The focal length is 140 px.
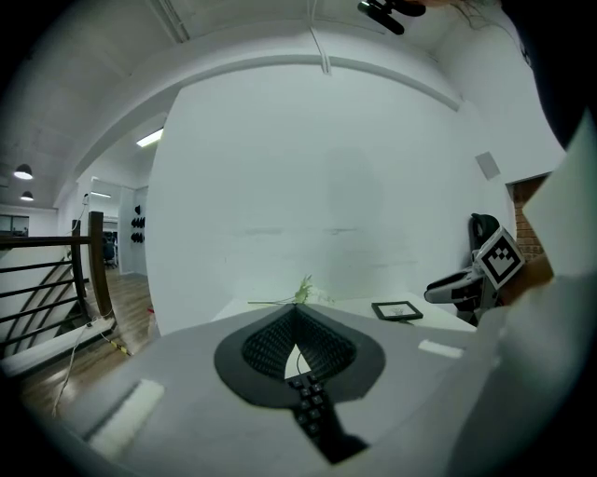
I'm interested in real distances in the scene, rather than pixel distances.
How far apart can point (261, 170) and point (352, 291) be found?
63.3cm

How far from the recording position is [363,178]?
54.4 cm

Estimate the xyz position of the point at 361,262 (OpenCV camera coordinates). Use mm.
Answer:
(267, 106, 545)

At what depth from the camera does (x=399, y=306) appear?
414mm

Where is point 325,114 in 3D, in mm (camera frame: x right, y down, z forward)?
(136, -592, 541)

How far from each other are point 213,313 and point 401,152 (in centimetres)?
120.0

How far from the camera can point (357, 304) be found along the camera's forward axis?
19.47 inches

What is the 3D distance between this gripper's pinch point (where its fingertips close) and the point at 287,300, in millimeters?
478

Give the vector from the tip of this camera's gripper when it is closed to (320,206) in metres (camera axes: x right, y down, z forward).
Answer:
(0.085, -0.175, 0.435)

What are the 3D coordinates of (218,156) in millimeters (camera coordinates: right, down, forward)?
(-358, -372, 544)

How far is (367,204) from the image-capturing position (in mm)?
545

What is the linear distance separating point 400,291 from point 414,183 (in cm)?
52.2

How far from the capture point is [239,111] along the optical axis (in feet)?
1.776

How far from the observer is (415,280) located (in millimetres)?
546

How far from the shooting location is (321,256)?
54.5 centimetres

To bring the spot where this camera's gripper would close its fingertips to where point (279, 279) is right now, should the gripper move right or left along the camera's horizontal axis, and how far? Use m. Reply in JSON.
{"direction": "left", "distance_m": 0.078}

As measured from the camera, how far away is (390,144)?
0.543 metres

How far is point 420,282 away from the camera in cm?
54.6

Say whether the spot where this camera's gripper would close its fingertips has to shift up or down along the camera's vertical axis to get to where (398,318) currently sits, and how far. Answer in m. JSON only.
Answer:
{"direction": "down", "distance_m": 0.206}

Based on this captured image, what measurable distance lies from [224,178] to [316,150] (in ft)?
1.365

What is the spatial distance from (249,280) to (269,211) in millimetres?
297

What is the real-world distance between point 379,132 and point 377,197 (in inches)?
13.82
